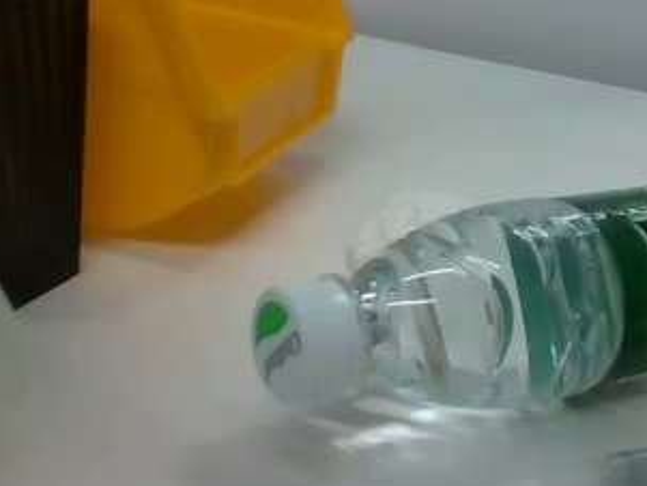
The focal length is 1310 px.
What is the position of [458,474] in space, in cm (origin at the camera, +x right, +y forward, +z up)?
(3.6, 35.0, -6.2)

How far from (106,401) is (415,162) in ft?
0.822

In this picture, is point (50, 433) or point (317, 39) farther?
point (317, 39)

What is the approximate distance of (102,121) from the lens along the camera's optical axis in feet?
1.449

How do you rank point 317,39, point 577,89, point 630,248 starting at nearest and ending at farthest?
point 630,248, point 317,39, point 577,89

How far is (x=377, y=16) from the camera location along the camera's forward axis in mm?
815

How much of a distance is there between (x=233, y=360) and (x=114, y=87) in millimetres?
103

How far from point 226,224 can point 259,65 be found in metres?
0.081

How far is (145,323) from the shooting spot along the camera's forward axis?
0.412 m

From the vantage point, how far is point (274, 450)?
353 mm

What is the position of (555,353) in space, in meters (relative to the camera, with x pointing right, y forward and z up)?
(0.063, 0.353, -0.030)

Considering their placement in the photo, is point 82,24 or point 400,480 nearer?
point 400,480

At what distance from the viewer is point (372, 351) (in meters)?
0.336

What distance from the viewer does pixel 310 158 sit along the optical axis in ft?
1.877

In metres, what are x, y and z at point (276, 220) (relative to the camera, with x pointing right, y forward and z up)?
(-0.018, 0.502, 0.009)

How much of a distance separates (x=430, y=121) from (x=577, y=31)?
0.626 feet

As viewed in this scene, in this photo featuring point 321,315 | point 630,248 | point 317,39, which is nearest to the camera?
point 321,315

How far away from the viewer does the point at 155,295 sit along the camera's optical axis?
0.431 m

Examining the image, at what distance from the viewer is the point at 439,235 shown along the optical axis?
0.358 m

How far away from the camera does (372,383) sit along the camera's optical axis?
0.351m

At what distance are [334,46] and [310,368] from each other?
0.742 feet

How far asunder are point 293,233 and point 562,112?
9.54 inches
